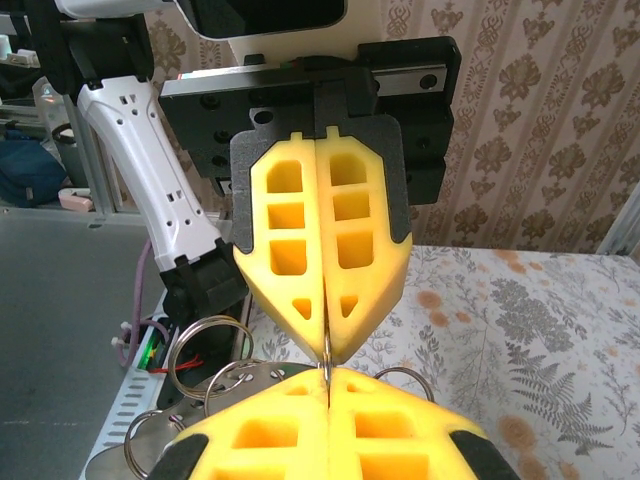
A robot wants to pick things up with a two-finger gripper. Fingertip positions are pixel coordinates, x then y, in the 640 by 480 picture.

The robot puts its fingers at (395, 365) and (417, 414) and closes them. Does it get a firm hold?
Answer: Yes

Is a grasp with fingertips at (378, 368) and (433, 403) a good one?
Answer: Yes

